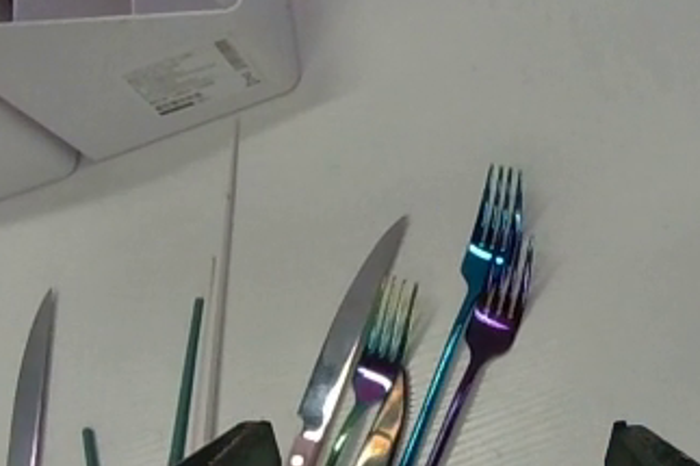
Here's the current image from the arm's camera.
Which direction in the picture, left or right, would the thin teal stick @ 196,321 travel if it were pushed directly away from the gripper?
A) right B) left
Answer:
B
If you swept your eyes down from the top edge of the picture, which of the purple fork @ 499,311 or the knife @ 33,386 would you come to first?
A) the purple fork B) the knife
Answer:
A
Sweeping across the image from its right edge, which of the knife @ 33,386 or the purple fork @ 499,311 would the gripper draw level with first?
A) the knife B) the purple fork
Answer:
B
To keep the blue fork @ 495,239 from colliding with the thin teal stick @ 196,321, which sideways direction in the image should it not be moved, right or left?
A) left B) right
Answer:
A
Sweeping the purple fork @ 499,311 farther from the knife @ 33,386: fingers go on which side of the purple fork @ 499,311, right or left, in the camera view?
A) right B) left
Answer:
B
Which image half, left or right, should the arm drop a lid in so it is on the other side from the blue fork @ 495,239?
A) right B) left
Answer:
B
